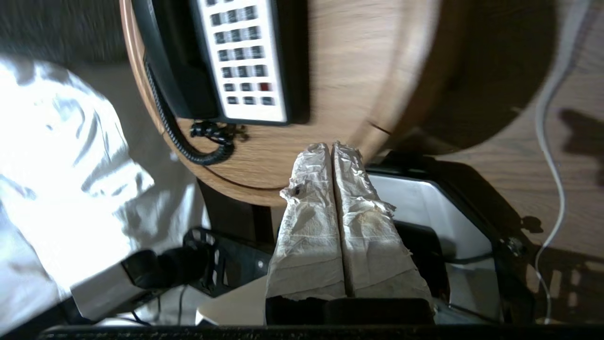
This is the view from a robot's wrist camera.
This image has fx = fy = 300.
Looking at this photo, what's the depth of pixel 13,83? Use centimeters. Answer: around 52.0 centimeters
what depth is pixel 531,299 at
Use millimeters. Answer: around 554 millimeters
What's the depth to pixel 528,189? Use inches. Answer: around 27.8 inches
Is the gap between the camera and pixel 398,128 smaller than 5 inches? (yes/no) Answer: no
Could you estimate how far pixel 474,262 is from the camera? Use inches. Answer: around 22.5 inches
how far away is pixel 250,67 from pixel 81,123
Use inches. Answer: around 21.7 inches
